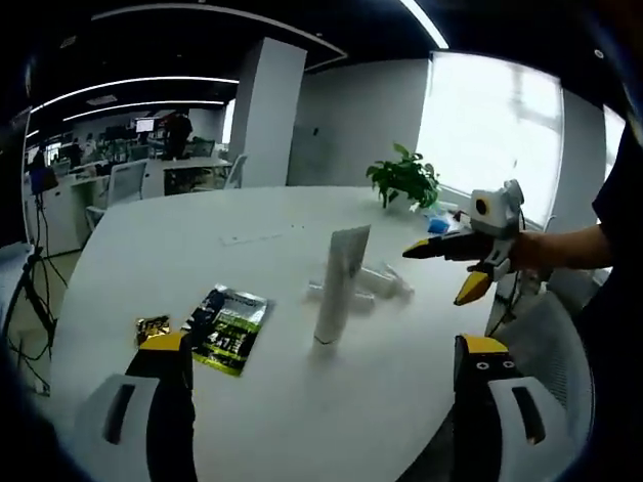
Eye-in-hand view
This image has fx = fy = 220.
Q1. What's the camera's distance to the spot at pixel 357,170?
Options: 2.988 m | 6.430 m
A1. 2.988 m

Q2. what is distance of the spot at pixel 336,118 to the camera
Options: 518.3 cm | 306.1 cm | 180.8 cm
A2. 306.1 cm

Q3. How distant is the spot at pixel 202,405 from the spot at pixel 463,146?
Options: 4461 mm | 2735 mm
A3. 2735 mm

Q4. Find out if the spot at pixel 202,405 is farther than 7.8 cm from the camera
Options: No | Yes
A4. Yes

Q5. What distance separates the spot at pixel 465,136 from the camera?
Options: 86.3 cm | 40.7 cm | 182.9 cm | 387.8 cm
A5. 182.9 cm

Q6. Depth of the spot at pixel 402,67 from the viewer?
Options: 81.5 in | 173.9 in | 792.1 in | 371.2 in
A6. 81.5 in

